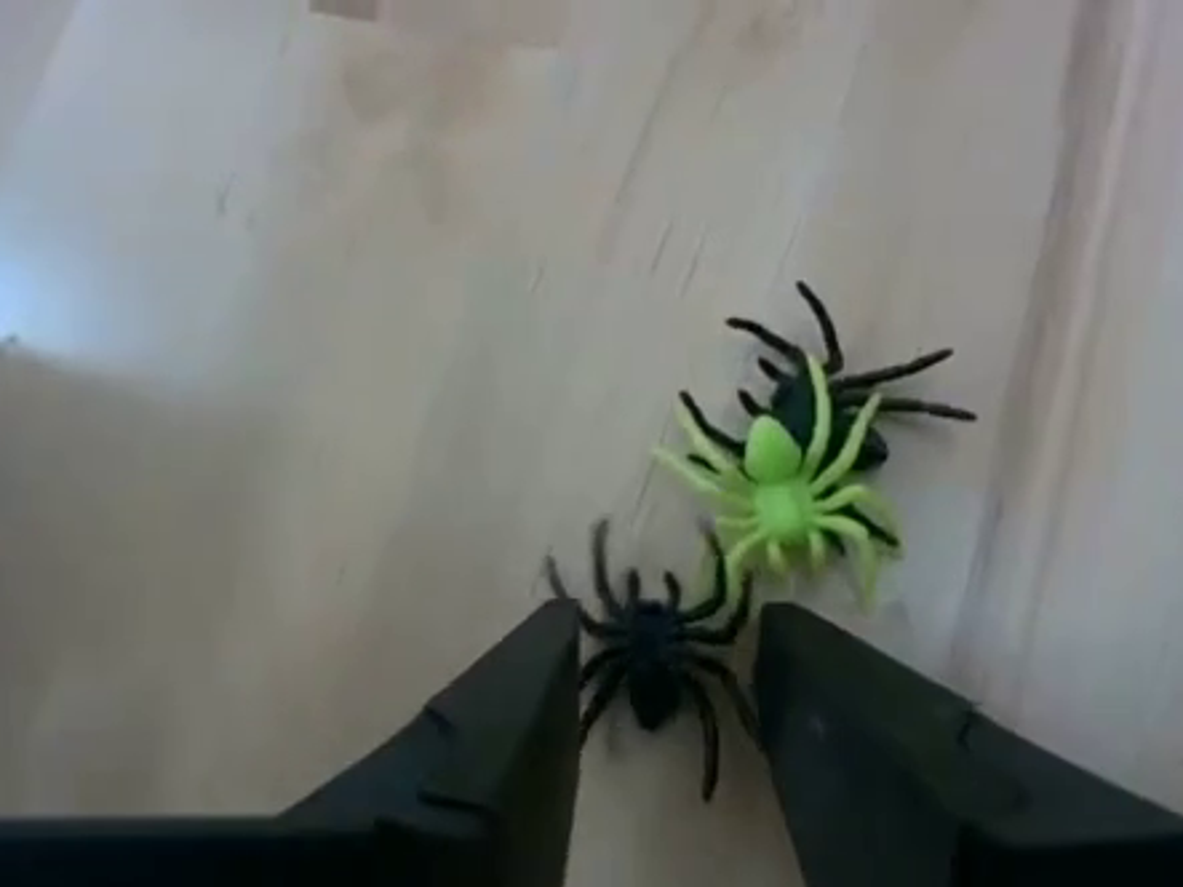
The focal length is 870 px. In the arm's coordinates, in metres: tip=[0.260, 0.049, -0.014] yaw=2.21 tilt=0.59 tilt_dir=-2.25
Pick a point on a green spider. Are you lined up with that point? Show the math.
Green spider: pixel (786, 498)
Spot straight below the gripper: (675, 639)
Offset right in the picture ≈ 0.014 m
Offset up in the picture ≈ 0.016 m
Picture right, in the arm's axes = (cos(yaw), sin(yaw)) = (cos(2.21), sin(2.21)) = (-0.597, 0.803)
Picture up, in the arm's axes = (-sin(yaw), cos(yaw)) = (-0.803, -0.597)
Move = offset right · picture right + offset up · picture up = 0.014 · (-0.597, 0.803) + 0.016 · (-0.803, -0.597) = (-0.021, 0.002) m
New position = tip + move = (0.260, 0.049) + (-0.021, 0.002) = (0.239, 0.051) m
Length of the move = √((-0.021)² + 0.002²) = 0.021 m
Lined up (within 0.02 m)? 0.021 ≥ 0.02, so no
